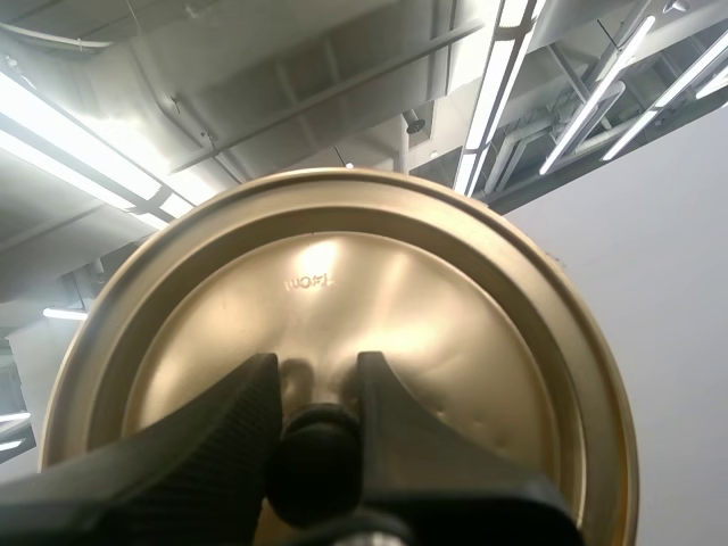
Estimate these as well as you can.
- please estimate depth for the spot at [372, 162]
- About 10.7 feet from the camera.
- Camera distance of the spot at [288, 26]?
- 5.4 feet.
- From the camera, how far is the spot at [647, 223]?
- It's about 1.5 feet away.
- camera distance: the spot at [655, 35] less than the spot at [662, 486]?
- no
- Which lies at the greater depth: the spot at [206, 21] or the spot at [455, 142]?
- Looks like the spot at [455, 142].
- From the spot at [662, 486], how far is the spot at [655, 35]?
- I get 10.1 feet.
